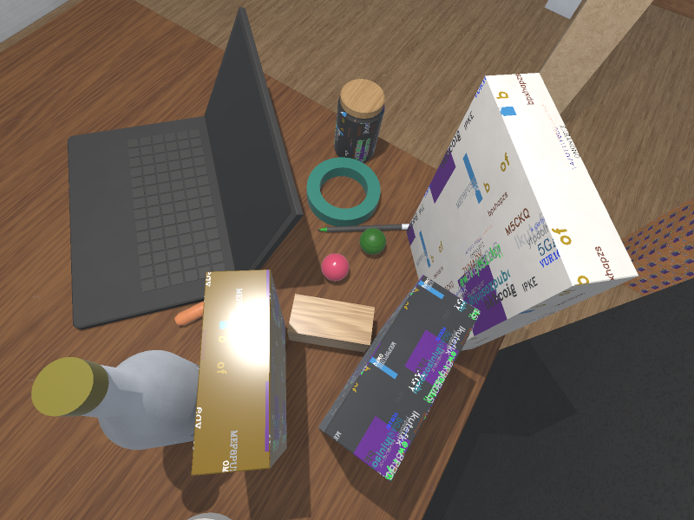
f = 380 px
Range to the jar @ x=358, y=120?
Around 54.8 centimetres.
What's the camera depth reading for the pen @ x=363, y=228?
Around 58.6 centimetres.
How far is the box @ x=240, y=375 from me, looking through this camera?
Around 29.2 centimetres.
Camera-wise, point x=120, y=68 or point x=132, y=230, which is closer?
Point x=132, y=230.
